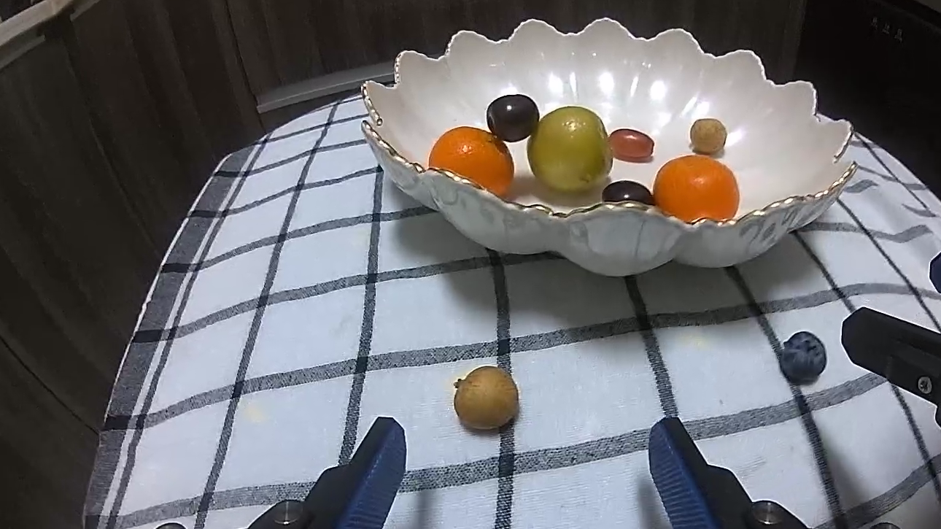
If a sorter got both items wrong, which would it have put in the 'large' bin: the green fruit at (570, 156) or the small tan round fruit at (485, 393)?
the small tan round fruit

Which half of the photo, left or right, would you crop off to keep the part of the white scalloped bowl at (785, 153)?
left

